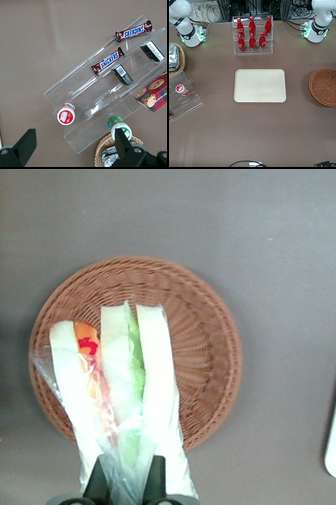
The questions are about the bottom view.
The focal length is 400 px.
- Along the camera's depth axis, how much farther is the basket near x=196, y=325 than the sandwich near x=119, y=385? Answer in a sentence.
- The camera's distance to the basket near x=196, y=325 is greater than its distance to the sandwich near x=119, y=385 by 16.0in.
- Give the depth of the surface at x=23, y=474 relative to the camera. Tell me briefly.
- The surface at x=23, y=474 lies at roughly 25.3in from the camera.
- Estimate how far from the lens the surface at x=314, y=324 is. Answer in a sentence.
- As far as I can tell, the surface at x=314, y=324 is 23.3in from the camera.
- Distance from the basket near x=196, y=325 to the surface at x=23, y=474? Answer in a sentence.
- The actual distance between the surface at x=23, y=474 and the basket near x=196, y=325 is close to 14.7in.
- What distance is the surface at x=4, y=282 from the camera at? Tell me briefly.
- The surface at x=4, y=282 lies at roughly 23.1in from the camera.
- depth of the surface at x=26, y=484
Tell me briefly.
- The surface at x=26, y=484 lies at roughly 25.4in from the camera.
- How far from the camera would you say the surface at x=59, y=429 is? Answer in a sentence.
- The distance between the lens and the surface at x=59, y=429 is 22.5in.
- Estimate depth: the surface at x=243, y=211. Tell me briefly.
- The surface at x=243, y=211 sits 22.2in from the camera.
